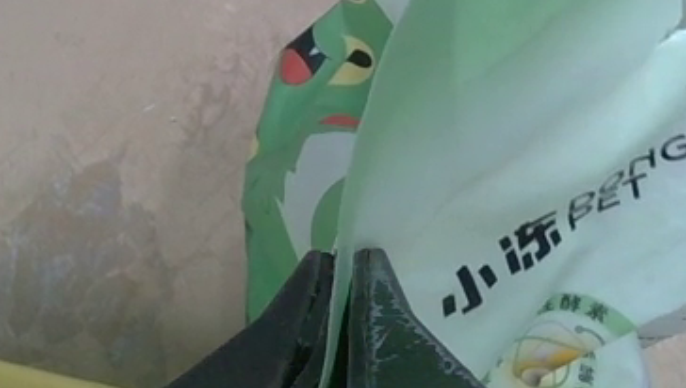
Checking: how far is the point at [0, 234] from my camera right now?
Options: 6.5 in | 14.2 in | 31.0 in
14.2 in

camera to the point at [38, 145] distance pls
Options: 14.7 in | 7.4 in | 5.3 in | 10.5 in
14.7 in

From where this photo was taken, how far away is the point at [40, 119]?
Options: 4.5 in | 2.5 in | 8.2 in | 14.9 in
14.9 in

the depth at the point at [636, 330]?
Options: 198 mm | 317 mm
198 mm

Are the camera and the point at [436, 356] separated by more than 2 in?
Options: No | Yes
Yes

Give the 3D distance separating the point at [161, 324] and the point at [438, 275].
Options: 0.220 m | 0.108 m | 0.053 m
0.220 m

